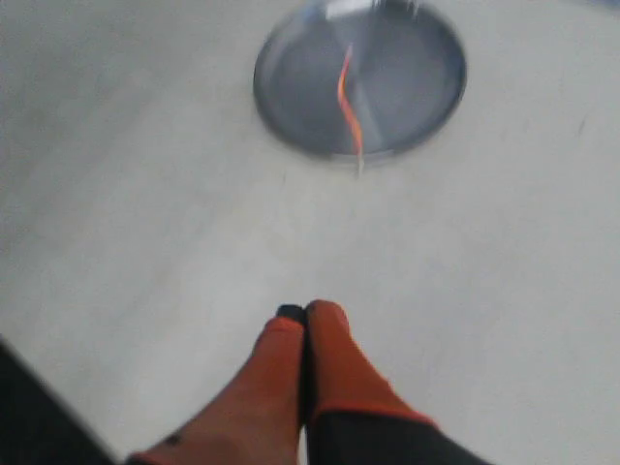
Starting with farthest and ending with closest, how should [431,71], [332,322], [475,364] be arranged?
[431,71] > [475,364] > [332,322]

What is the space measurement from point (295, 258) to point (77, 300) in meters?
0.23

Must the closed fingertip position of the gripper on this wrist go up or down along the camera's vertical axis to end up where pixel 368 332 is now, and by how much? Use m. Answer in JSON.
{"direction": "down", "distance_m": 0.084}

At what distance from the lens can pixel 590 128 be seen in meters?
0.53

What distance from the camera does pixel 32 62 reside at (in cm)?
68.9

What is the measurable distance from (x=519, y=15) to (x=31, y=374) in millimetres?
699

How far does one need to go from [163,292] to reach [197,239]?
66mm

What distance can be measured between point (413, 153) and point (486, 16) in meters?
0.23

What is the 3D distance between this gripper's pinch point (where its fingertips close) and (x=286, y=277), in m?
0.38

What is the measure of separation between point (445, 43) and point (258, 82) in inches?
9.50

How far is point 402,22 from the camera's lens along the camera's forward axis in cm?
63.7

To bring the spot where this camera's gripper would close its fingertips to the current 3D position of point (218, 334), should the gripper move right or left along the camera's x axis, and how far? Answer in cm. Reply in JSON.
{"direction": "left", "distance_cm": 8.9}

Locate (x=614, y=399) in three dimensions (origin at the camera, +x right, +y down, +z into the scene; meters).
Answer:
(0.260, 0.159, 0.409)

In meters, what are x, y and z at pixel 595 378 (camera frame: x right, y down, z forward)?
(0.249, 0.144, 0.419)

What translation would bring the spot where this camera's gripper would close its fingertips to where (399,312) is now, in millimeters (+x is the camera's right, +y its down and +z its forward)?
(88, 65, 344)

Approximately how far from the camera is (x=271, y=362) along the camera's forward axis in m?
0.09

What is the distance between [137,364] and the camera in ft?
1.53

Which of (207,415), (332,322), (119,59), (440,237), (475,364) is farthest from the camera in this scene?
(119,59)

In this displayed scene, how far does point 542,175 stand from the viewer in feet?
1.69

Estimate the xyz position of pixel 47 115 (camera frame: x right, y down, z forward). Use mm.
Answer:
(-346, -128, 640)

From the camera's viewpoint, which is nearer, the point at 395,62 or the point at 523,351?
the point at 523,351

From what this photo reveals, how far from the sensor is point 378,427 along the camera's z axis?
6.8 cm

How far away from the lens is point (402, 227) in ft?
1.67

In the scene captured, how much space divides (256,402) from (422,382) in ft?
1.29

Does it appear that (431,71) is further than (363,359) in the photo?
Yes

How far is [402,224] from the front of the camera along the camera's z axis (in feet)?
1.67

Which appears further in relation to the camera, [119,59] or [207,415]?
[119,59]
